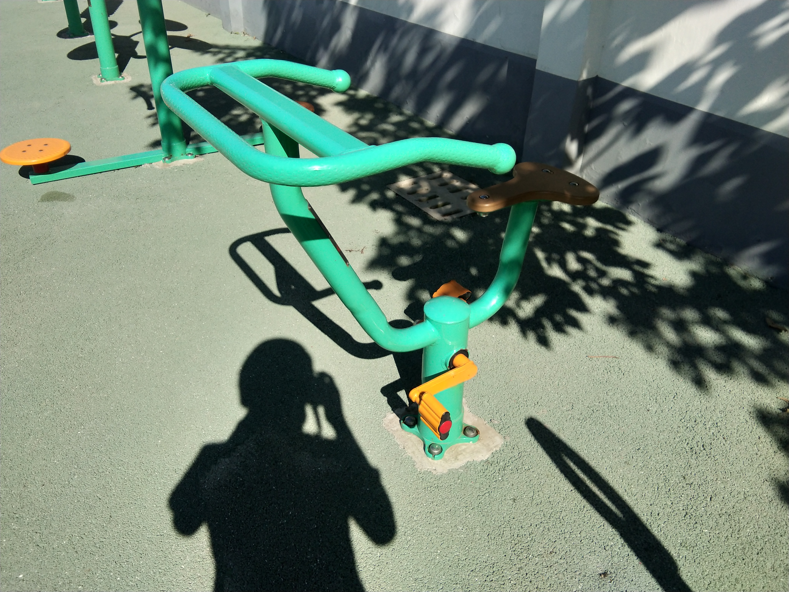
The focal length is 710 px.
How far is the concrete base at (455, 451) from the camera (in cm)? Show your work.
Opposite edges: (383, 421), (502, 442)
Real span ≈ 32.9 cm
Apparent span = √((502 − 383)² + (442 − 421)²) = 121 px
Distance = focal length × real span ÷ apparent span = 710 × 32.9 ÷ 121 = 193.0 cm
